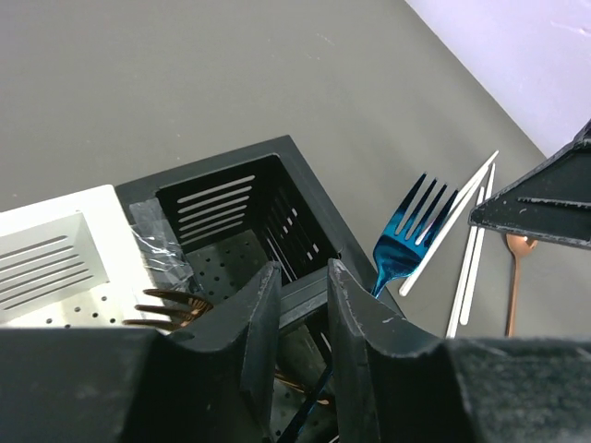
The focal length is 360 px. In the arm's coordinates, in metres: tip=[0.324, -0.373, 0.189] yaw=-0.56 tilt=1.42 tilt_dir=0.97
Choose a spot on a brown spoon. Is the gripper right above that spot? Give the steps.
Brown spoon: pixel (522, 246)
Where the gripper would land: (245, 349)
Error right in the image ≈ 0.300 m
Error up in the image ≈ 0.126 m
Image right, in the arm's axes = (cos(yaw), sin(yaw)) = (cos(-0.56), sin(-0.56)) = (0.847, -0.531)
Image up, in the arm's axes = (-sin(yaw), cos(yaw)) = (0.531, 0.847)
Move = error right × image right + error up × image up = 0.300 × (0.847, -0.531) + 0.126 × (0.531, 0.847) = (0.321, -0.053) m
New position = tip + move = (0.324, -0.373) + (0.321, -0.053) = (0.645, -0.426) m
Distance to move = √(0.321² + (-0.053)²) = 0.325 m
Lined up (within 0.02 m)? 0.325 ≥ 0.02, so no
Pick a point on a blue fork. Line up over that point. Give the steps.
Blue fork: pixel (399, 256)
Where the gripper would land: (245, 349)
Error right in the image ≈ 0.054 m
Error up in the image ≈ 0.019 m
Image right, in the arm's axes = (cos(yaw), sin(yaw)) = (cos(-0.56), sin(-0.56)) = (0.847, -0.531)
Image up, in the arm's axes = (-sin(yaw), cos(yaw)) = (0.531, 0.847)
Move = error right × image right + error up × image up = 0.054 × (0.847, -0.531) + 0.019 × (0.531, 0.847) = (0.056, -0.013) m
New position = tip + move = (0.324, -0.373) + (0.056, -0.013) = (0.380, -0.386) m
Distance to move = √(0.056² + (-0.013)²) = 0.057 m
Lined up already (within 0.02 m)? 0.057 ≥ 0.02, so no
